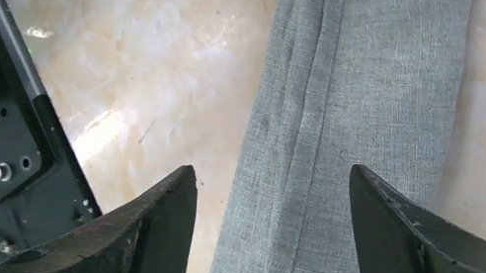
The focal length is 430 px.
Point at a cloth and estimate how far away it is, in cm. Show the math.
Location: (355, 103)
Edge pixels: (259, 93), (450, 137)
Size in pixels = √((450 − 259)² + (137 − 93)²) = 196 px
Actual size ≈ 9.5 cm
Depth = focal length × actual size / size in pixels = 430 × 9.5 / 196 = 20.8 cm
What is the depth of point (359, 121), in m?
0.205
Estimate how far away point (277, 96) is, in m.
0.212
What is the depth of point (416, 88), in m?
0.196
